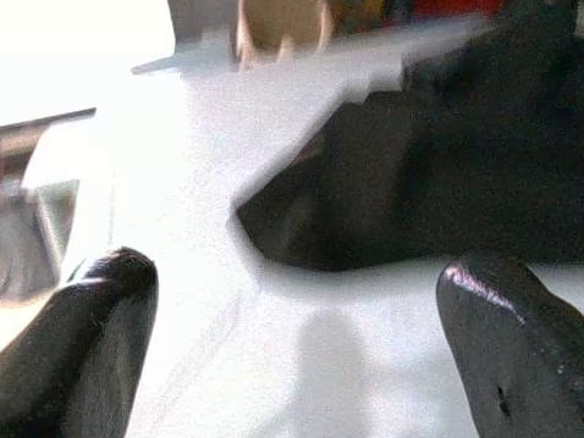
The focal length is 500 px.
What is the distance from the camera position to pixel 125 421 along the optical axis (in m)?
0.083

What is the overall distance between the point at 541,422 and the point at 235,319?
0.209 metres

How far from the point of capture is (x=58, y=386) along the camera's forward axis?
0.192ft

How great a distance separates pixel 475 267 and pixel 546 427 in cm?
3.1

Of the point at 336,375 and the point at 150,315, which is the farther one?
the point at 336,375

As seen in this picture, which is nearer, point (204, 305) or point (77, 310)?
point (77, 310)

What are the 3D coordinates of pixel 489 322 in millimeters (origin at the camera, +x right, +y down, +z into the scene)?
(33, 17, 83)

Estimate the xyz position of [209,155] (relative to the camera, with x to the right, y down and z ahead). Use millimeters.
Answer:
(-89, -68, 538)

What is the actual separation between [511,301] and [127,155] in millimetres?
549

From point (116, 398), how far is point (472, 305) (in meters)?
0.062

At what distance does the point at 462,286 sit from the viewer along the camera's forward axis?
9.2 centimetres

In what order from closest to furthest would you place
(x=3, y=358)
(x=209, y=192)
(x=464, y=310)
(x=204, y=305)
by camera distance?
(x=3, y=358) < (x=464, y=310) < (x=204, y=305) < (x=209, y=192)

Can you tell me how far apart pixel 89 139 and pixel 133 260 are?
0.619 meters

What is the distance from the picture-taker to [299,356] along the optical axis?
0.770 ft

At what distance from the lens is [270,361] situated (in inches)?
9.19

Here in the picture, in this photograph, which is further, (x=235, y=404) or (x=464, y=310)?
(x=235, y=404)

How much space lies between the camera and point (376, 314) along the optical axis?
0.260 meters

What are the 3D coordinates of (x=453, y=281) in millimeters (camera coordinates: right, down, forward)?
(31, 12, 95)

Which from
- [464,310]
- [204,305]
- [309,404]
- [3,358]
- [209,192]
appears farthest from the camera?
[209,192]

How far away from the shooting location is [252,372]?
22.7 cm

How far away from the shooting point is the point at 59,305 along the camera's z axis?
7.1 cm

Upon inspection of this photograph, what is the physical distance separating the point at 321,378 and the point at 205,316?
8.0cm

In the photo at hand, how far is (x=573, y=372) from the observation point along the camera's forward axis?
2.51 inches
